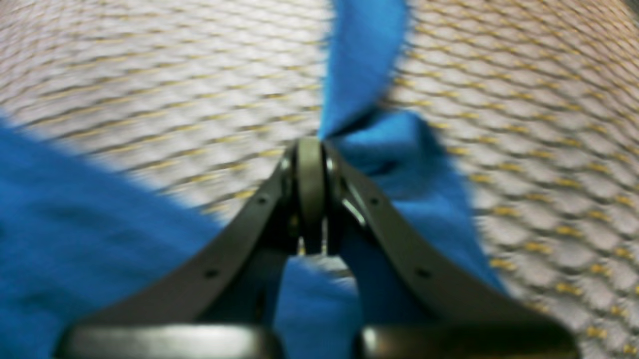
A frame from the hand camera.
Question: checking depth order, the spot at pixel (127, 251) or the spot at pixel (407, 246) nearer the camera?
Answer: spot at pixel (407, 246)

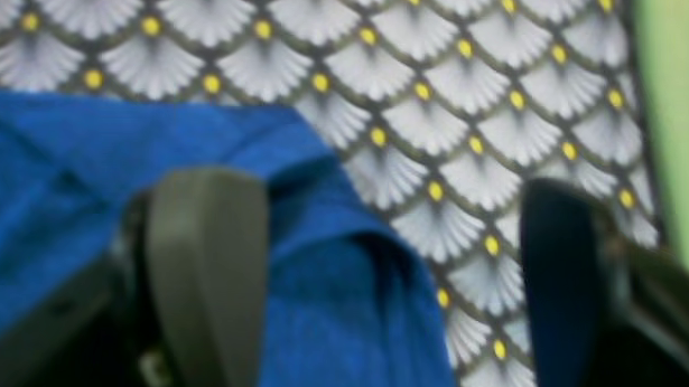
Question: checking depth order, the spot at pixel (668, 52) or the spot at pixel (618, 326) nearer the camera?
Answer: spot at pixel (618, 326)

